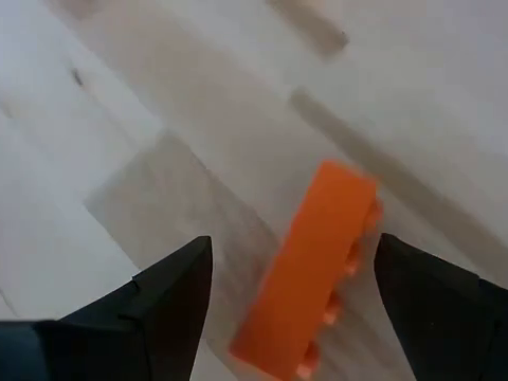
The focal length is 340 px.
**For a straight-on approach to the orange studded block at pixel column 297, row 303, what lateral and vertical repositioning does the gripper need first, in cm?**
right by 0.2 centimetres, down by 1.4 centimetres

